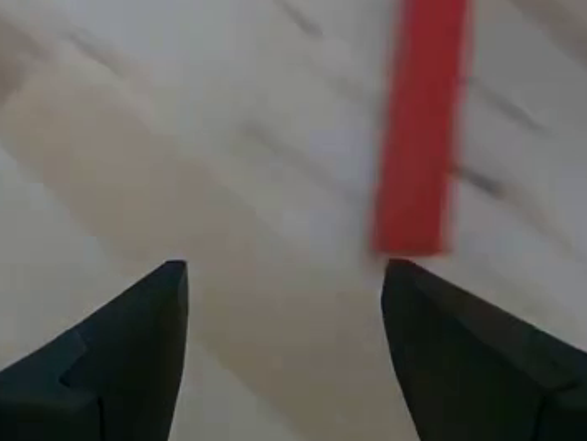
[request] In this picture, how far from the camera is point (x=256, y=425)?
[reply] That's 14.5 centimetres.
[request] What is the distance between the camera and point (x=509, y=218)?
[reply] Depth: 14.9 centimetres.
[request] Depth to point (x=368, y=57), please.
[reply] It's 15.7 centimetres away.
